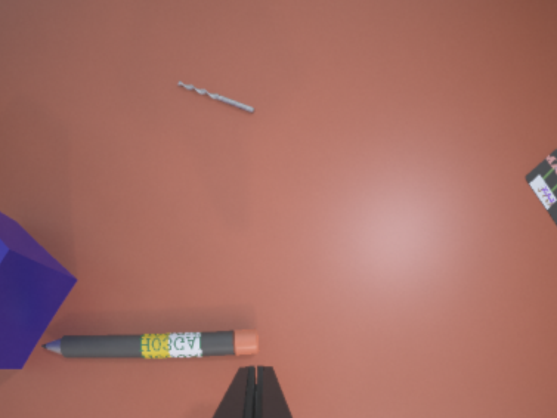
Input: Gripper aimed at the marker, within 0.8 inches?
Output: nope
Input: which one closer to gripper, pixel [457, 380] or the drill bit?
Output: pixel [457, 380]
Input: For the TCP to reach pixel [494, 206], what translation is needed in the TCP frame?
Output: 5.5 inches right, then 2.1 inches up, then 3.4 inches forward
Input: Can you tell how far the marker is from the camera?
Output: 6.4 inches
